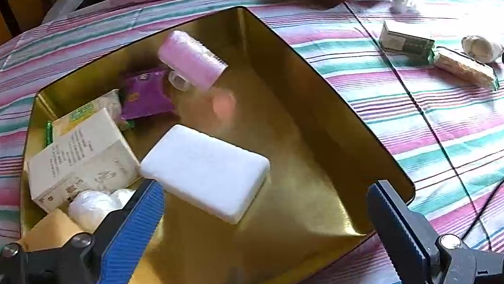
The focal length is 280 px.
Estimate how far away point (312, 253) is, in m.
0.183
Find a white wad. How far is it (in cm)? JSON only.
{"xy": [91, 206], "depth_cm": 16.5}
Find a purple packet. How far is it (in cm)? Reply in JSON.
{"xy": [145, 93], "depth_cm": 26.8}
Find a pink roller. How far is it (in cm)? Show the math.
Location: (192, 60)
Endpoints: (164, 39), (216, 81)
Span in pixels = sqrt((216 - 164)^2 + (81 - 39)^2) = 67 px
Physical span ≈ 6.5 cm
Depth = focal length * physical span / span in pixels = 280 * 6.5 / 67 = 27.2 cm
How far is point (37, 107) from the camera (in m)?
0.238
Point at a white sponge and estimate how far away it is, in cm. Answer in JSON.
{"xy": [205, 179], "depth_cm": 20.3}
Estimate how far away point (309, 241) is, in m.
0.189
